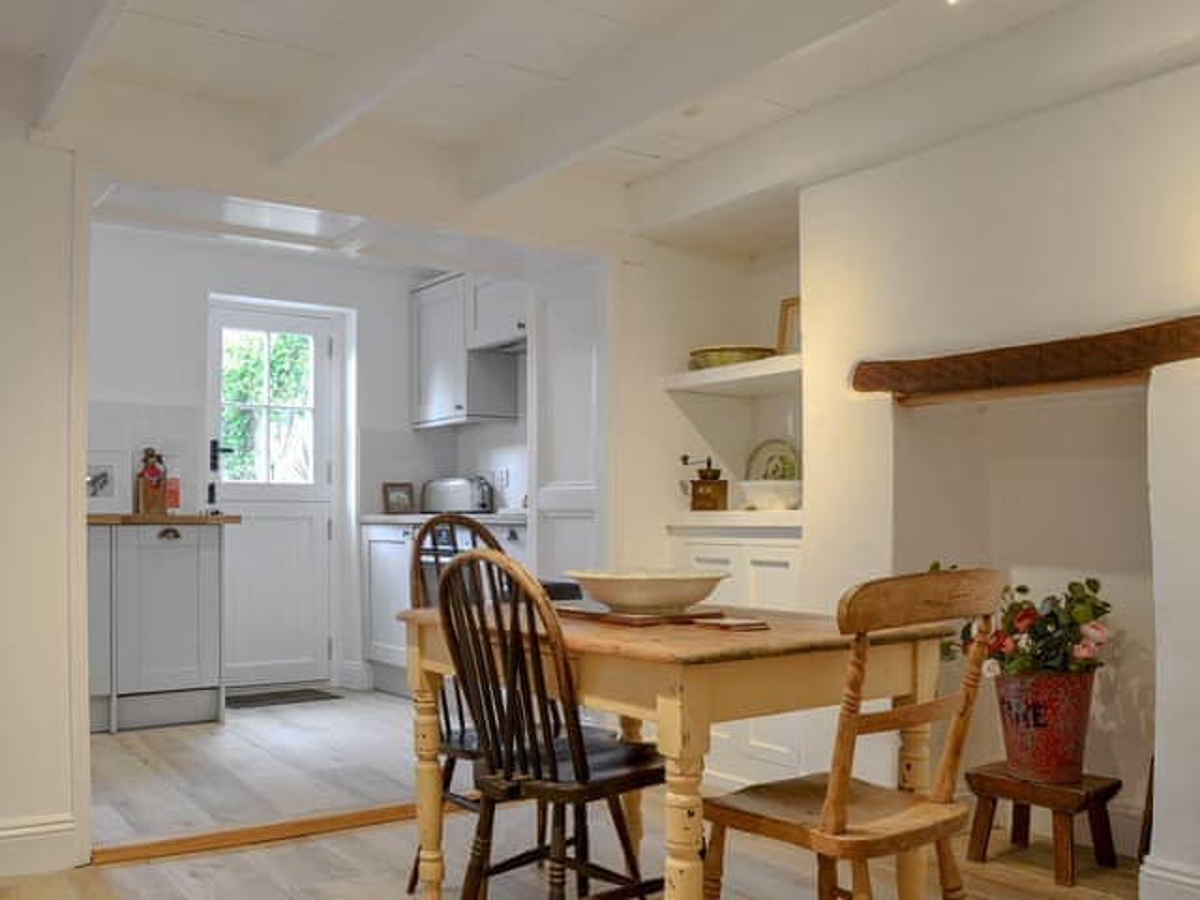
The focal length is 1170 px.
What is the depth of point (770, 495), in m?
4.184
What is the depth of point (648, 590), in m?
2.512
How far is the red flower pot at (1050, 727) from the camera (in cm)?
318.9
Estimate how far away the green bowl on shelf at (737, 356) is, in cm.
441.4
